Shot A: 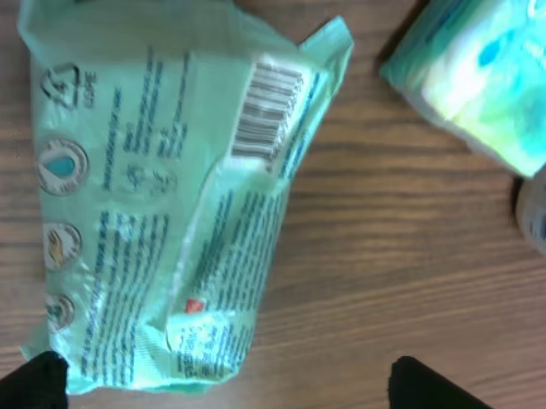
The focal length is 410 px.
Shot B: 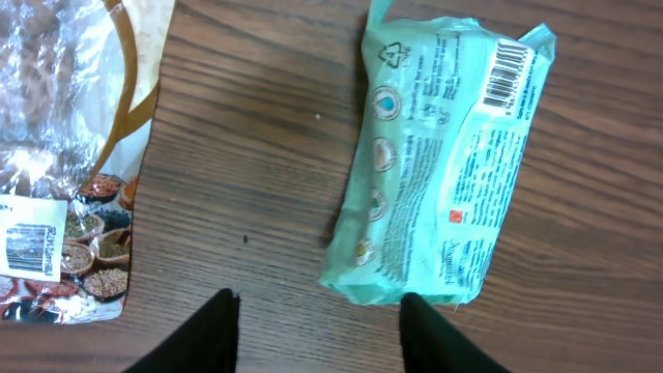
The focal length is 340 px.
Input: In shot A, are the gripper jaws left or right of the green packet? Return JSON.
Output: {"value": "right"}
